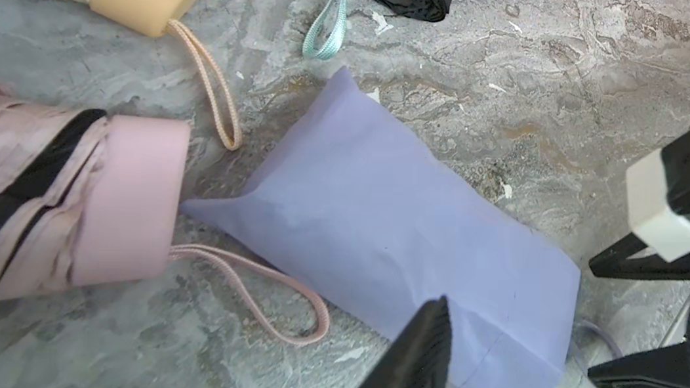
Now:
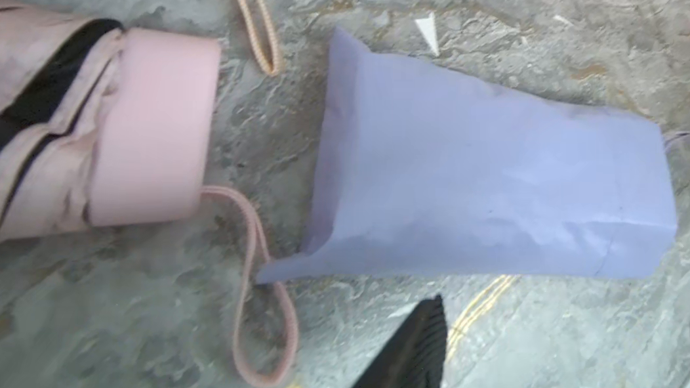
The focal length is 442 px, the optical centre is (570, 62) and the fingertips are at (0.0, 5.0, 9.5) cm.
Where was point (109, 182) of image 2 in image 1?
[92, 245]
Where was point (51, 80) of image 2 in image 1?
[48, 161]
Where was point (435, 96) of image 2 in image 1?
[376, 159]
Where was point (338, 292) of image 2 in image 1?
[287, 341]
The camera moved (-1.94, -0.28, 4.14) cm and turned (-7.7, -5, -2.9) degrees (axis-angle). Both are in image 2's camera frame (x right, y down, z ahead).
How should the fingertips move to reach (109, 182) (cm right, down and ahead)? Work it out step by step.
In image 1: (92, 245)
Lens distortion: small
Corrected for the turn = (92, 245) rotated by (7.7, 5, 2.9) degrees = (179, 147)
Disparity in x = 179 - 109 = 70 px
Pixels from centre = 179 - 570 = -391 px
Depth = (focal length * move right - pixels from centre * move ahead) / disparity = (442 * (-1.94) - (-391) * 4.14) / 70 = (-857.48 - (-1618.74)) / 70 = 761.26 / 70 = 10.9 cm
Right of the camera: about -11.4 cm
Down from the camera: about 2.8 cm
From the fingertips = (right, down, depth) - fingertips = (-11.4, 2.8, 10.9) - (0.0, 5.0, 9.5) = (-11.4, -2.2, 1.4) cm
Between the fingers? no
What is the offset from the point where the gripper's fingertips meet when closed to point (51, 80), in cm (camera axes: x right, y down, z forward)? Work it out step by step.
In image 1: (48, 161)
Lens distortion: small
Corrected for the turn = (48, 161) rotated by (7.7, 5, 2.9) degrees = (137, 71)
Disparity in x = 137 - 51 = 86 px
Pixels from centre = 137 - 570 = -433 px
Depth = (focal length * move right - pixels from centre * move ahead) / disparity = (442 * (-1.94) - (-433) * 4.14) / 86 = (-857.48 - (-1792.62)) / 86 = 935.14 / 86 = 10.9 cm
Right of the camera = (x - centre x) * depth / focal length = (51 - 570) * 10.9 / 442 = -12.8 cm
Down from the camera = (y - centre y) * depth / focal length = (80 - 62) * 10.9 / 442 = 0.4 cm
From the fingertips = (right, down, depth) - fingertips = (-12.8, 0.4, 10.9) - (0.0, 5.0, 9.5) = (-12.8, -4.6, 1.4) cm
Between the fingers? no
